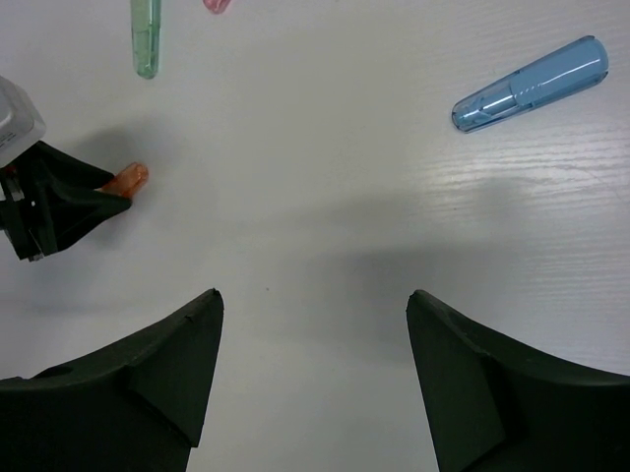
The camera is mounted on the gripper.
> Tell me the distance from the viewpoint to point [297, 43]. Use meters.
About 0.29 m.
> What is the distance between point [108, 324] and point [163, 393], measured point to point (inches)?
About 15 in.
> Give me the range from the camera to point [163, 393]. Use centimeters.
About 9 cm.
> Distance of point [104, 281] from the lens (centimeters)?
About 41 cm.
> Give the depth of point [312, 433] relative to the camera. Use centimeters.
About 32 cm.
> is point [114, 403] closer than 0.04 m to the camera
No.
